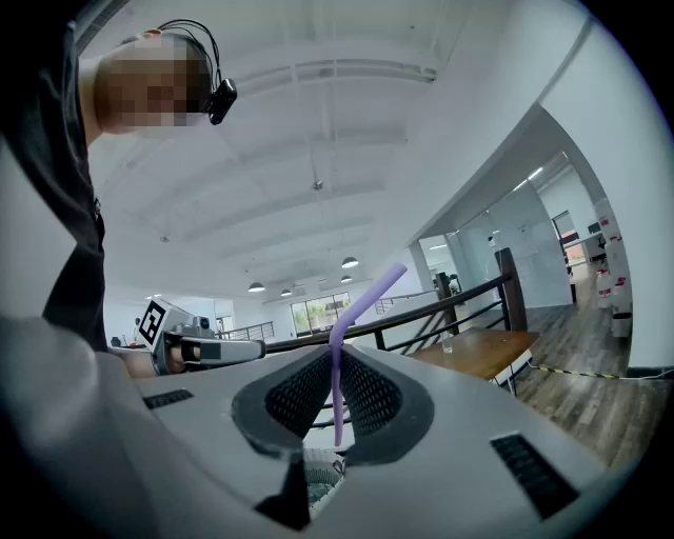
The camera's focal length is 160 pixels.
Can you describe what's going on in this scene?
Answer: A gripper with dark, textured fingers is holding a bent purple tube in a large white room. A person wearing a head-mounted device stands at the left, near another gripper-like device with a black-and-white marker. Behind them are a dark railing, a wooden table and hanging lamps.
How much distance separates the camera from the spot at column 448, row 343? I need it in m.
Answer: 0.85 meters
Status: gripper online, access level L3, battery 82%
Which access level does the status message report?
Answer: The status message reports access level L3.
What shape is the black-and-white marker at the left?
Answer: Square
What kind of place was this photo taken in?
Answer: A bright indoor space with white walls
